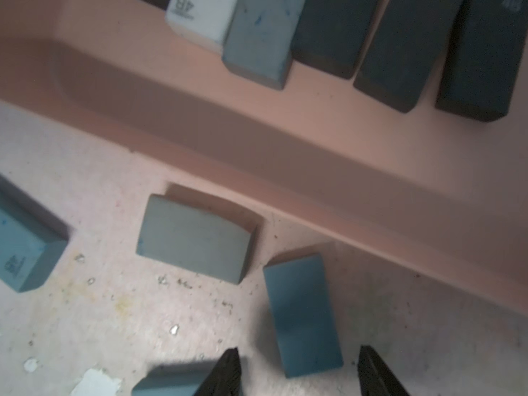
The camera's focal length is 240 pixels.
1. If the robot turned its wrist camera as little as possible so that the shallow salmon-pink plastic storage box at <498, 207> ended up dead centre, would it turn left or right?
right
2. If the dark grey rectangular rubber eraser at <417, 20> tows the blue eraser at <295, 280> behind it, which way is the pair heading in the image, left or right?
right
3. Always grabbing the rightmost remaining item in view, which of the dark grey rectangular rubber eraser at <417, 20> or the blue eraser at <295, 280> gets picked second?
the blue eraser
